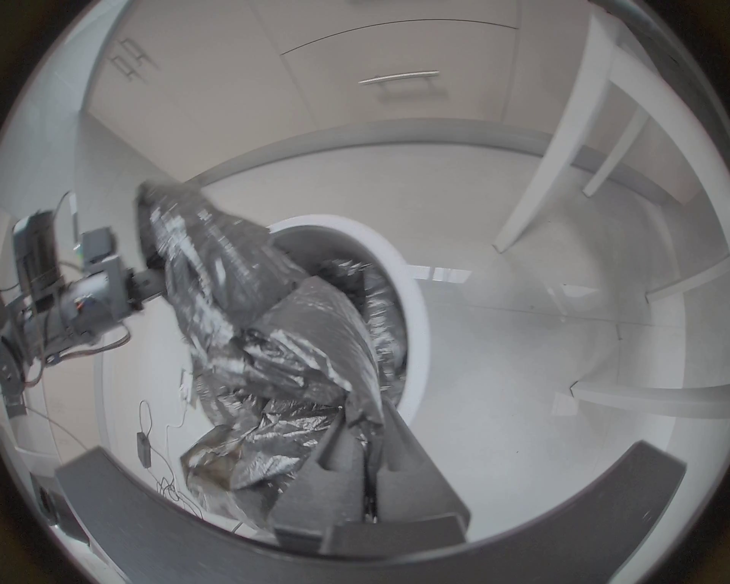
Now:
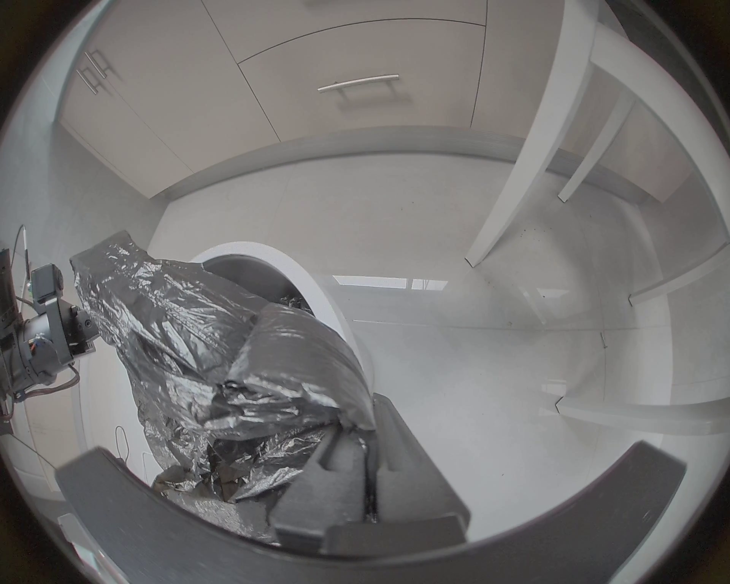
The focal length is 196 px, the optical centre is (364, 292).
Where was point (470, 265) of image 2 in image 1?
[497, 251]
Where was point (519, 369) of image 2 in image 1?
[538, 352]
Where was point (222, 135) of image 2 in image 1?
[262, 122]
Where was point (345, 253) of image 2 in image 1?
[381, 235]
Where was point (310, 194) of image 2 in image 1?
[347, 179]
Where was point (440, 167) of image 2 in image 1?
[471, 158]
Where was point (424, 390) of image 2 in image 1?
[450, 364]
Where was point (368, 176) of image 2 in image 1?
[403, 164]
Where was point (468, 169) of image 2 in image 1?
[498, 161]
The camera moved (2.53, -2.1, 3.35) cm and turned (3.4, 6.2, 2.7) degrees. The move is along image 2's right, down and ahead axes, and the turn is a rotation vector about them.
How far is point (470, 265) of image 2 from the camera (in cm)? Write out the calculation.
Match in image 1: (497, 251)
Lens distortion: too large to triangulate
Depth ≈ 34.7 cm
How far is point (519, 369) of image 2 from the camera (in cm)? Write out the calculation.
Match in image 1: (538, 352)
Lens distortion: too large to triangulate
Depth ≈ 27.9 cm
